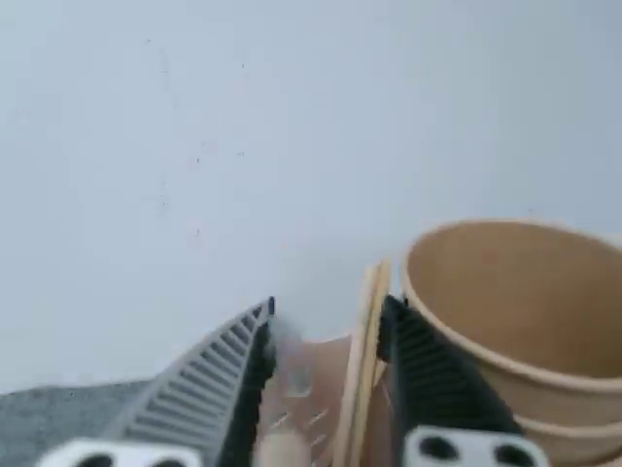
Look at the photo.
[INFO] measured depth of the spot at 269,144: 297 millimeters
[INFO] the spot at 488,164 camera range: 343 millimeters
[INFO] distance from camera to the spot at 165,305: 334 millimeters
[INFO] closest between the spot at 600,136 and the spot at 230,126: The spot at 230,126
